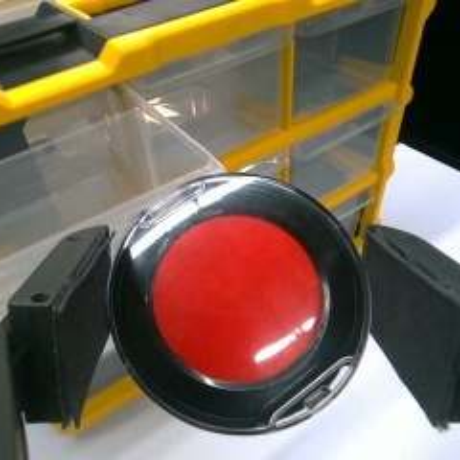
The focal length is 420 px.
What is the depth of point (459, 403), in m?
0.071
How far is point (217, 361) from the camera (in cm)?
7.6
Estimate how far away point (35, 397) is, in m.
0.070
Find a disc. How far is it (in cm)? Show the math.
Location: (238, 296)
Edge pixels: (108, 303), (368, 303)
Size in pixels = 368 - 108 = 260 px
Real size: about 5.0 cm
Distance = focal length * real size / size in pixels = 420 * 5.0 / 260 = 8.1 cm
